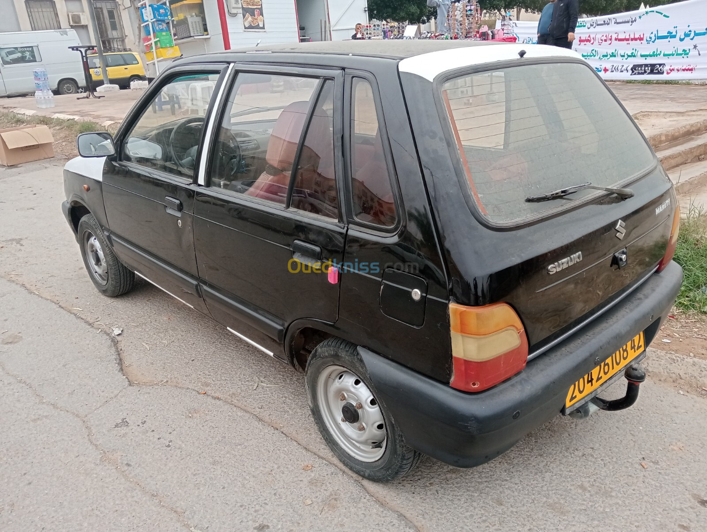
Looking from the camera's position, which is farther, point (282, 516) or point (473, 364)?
point (282, 516)

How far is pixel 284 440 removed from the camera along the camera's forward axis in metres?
2.66

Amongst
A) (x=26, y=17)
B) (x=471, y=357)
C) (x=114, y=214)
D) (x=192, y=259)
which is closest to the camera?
(x=471, y=357)

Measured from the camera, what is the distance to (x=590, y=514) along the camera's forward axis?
2.15 m

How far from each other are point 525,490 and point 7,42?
25002mm

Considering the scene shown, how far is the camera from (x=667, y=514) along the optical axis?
213 cm

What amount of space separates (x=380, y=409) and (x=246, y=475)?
72 cm

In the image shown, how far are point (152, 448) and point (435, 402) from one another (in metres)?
1.54

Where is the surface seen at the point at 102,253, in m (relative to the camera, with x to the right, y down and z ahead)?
(-1.95, -0.09, 4.14)

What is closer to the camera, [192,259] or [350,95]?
[350,95]

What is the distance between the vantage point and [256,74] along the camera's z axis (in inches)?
101

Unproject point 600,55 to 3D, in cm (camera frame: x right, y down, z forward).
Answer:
(655, -557, 1415)

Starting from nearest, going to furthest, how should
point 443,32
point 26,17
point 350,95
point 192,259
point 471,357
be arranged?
point 471,357, point 350,95, point 192,259, point 443,32, point 26,17

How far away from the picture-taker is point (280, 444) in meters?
2.63

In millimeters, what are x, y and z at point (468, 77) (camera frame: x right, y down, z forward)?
(439, -720, 2047)

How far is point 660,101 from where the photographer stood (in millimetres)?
9406

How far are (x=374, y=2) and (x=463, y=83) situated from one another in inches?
1444

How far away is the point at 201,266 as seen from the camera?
2.96 m

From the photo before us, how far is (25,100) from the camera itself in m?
18.7

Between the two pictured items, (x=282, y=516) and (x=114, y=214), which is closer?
(x=282, y=516)

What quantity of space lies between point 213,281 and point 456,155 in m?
1.61

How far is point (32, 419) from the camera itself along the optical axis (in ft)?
9.40

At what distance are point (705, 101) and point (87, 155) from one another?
32.2 feet
